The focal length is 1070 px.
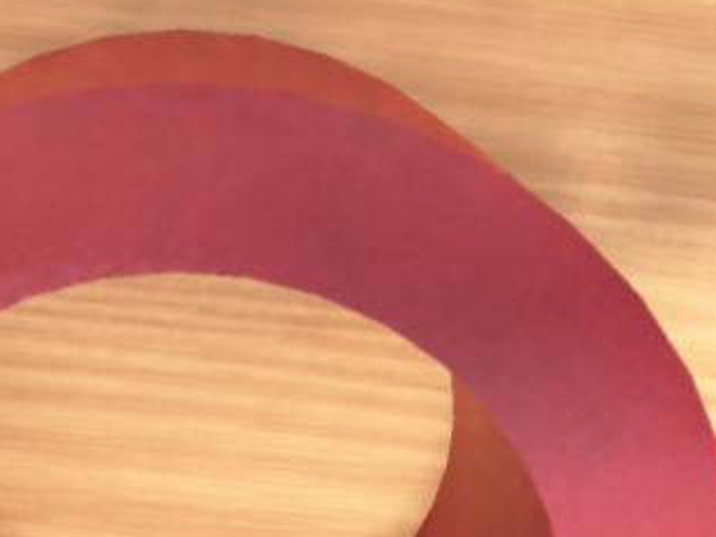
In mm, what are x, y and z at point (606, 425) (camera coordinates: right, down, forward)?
(23, 14, 106)

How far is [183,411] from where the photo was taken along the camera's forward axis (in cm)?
15.1

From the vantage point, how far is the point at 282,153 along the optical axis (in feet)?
0.306

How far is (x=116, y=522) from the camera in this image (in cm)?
15.5

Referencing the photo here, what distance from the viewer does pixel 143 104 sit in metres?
0.090

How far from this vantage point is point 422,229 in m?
0.097

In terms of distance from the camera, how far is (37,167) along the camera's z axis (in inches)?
3.56

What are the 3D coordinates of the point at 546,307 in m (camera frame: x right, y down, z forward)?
(0.017, 0.003, 0.101)

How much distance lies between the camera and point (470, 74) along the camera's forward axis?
142 mm

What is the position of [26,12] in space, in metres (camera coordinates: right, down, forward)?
(-0.042, -0.033, 0.132)

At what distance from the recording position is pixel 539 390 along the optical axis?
0.340 feet

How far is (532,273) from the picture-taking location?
0.328ft
